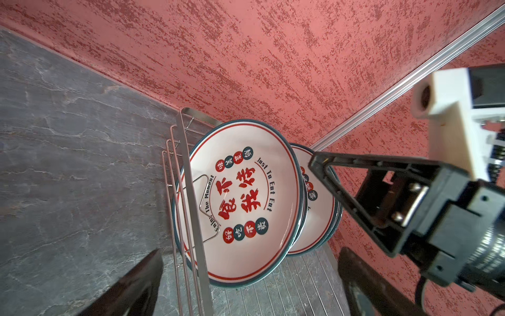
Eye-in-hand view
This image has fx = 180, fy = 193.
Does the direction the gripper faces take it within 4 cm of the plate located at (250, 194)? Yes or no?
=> no
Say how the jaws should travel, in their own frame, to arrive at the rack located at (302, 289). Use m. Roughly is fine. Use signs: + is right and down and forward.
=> 0.13, 0.36, 0.18
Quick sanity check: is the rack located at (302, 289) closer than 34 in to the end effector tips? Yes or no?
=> yes
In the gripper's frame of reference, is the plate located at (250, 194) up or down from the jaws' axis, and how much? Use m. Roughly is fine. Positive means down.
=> 0.06
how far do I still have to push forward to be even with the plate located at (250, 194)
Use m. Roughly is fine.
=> 0.13
